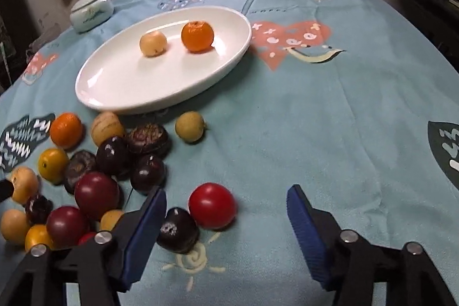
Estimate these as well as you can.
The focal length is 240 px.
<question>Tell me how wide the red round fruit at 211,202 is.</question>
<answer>1.2 inches.</answer>
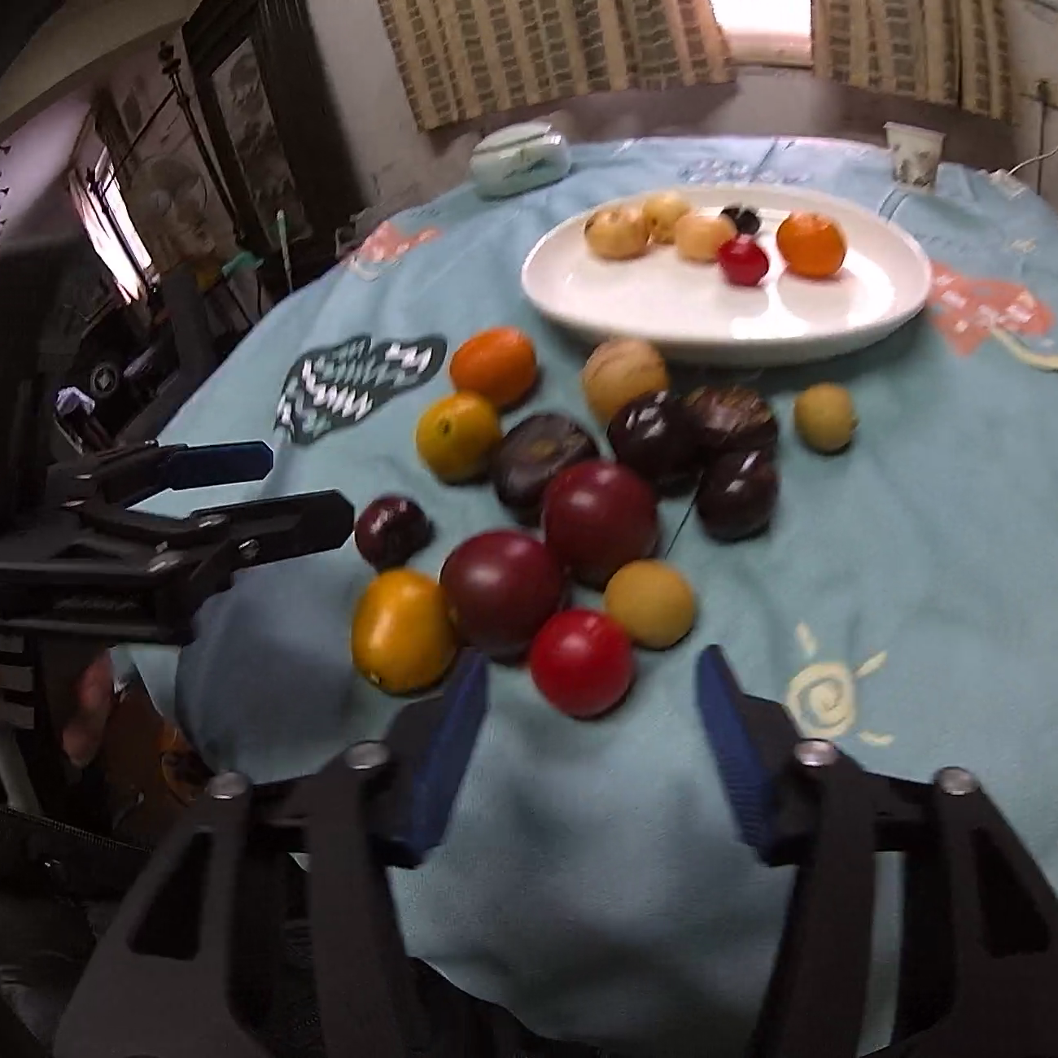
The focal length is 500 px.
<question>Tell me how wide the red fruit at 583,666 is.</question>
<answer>1.2 inches.</answer>
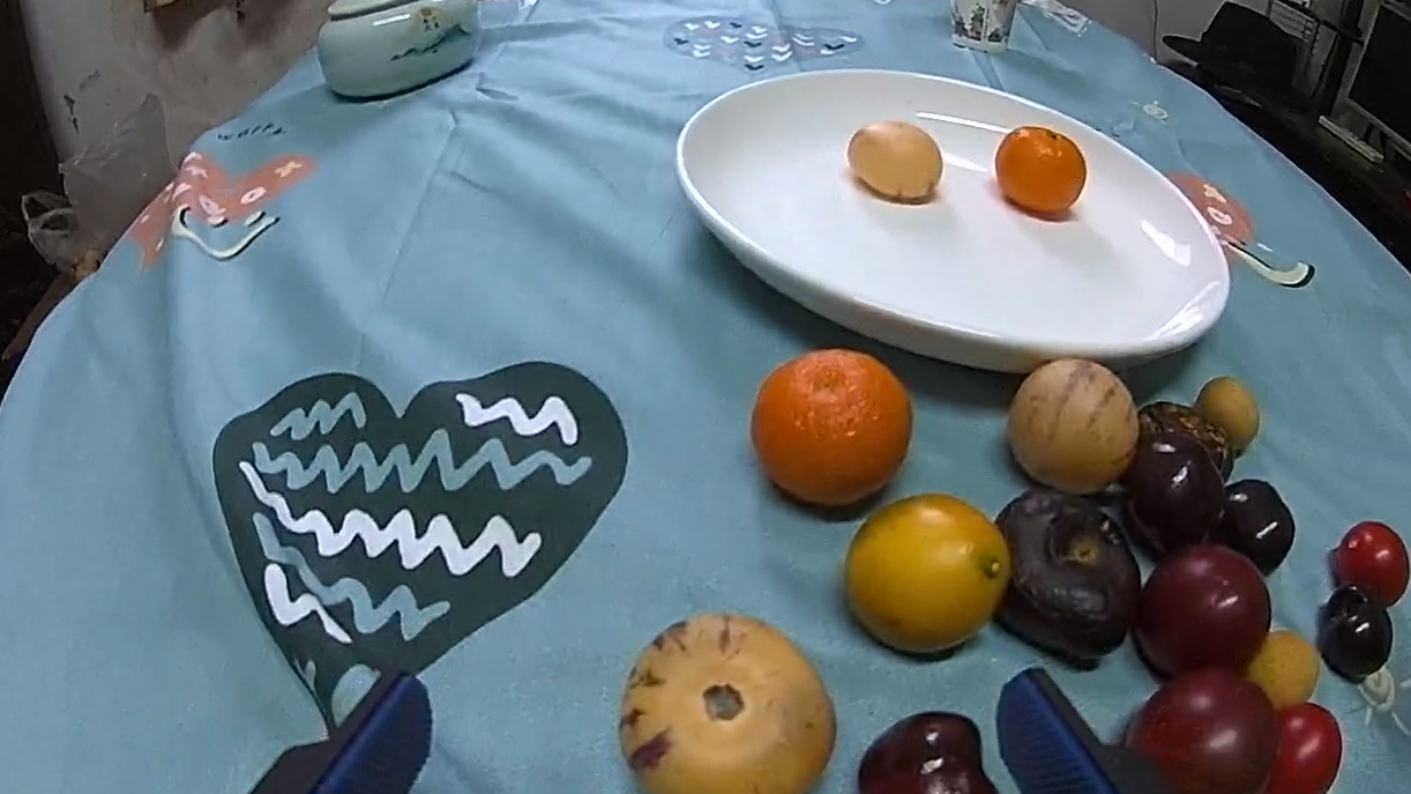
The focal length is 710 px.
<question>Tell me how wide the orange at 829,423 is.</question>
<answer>1.7 inches.</answer>
